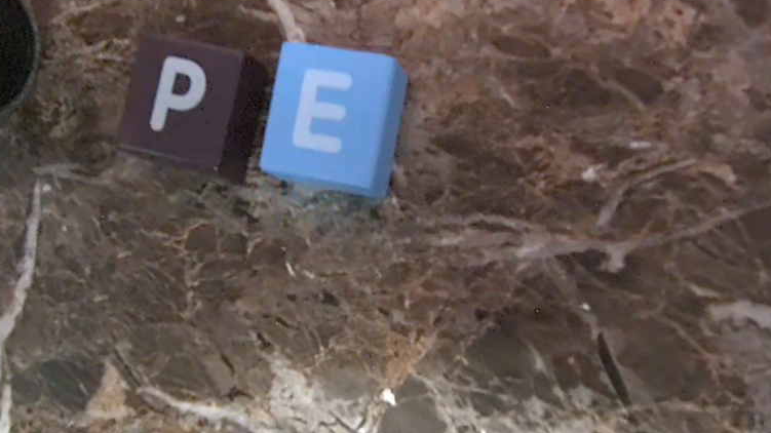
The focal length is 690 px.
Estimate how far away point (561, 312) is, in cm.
16.6
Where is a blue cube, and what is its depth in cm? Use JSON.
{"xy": [340, 90], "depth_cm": 16.6}
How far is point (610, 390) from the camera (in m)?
0.163
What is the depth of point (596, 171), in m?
0.167
